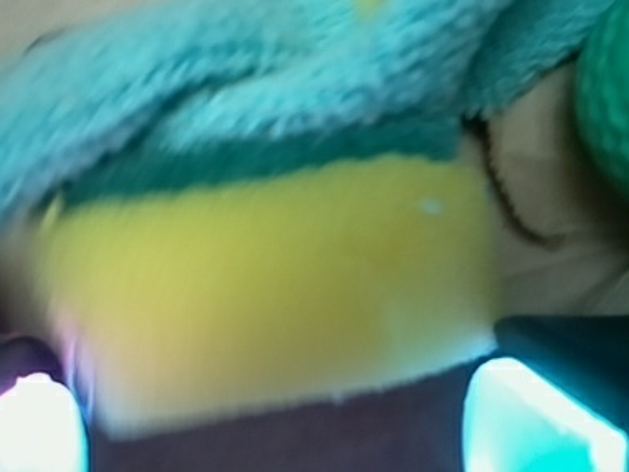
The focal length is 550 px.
What's the distance between the spot at (42, 23) and the spot at (616, 294), in centimetres? 11.6 cm.
What's the distance between the spot at (610, 292) and the spot at (307, 429), in centimetres? 5.8 cm.
What's the distance between the spot at (70, 14) and the spot at (185, 459), in centimetres? 8.6 cm.
How far away does the spot at (307, 429) sit from the point where this was shot, in centimetres? 9.9 cm.
Camera-to-spot at (616, 294) range, in centimetres? 9.9 cm.
